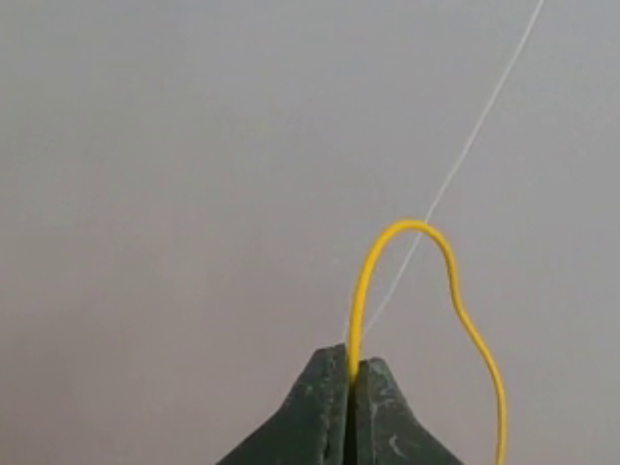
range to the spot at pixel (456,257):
0.251m
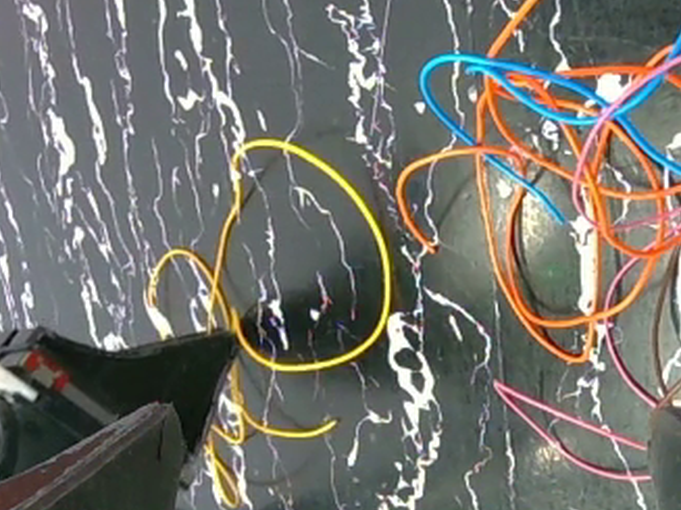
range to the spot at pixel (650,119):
0.249m
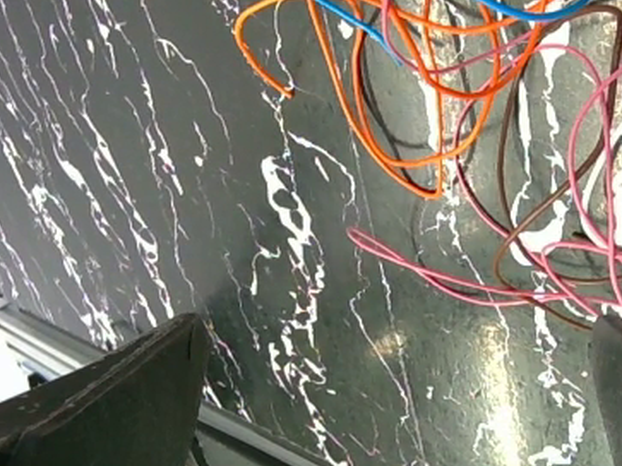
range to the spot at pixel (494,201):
0.229m
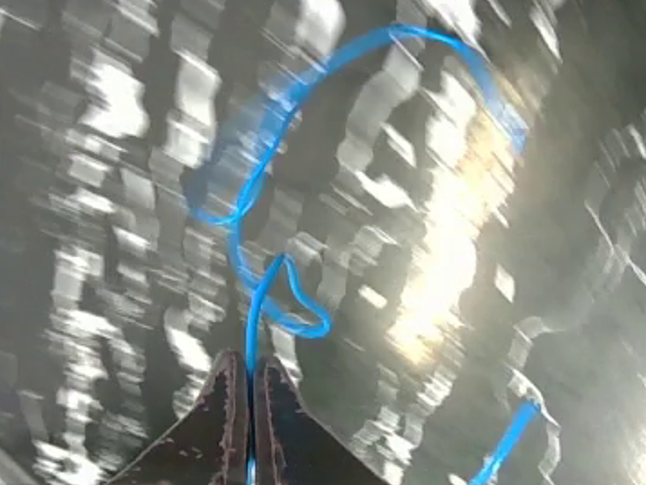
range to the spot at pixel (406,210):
0.307m
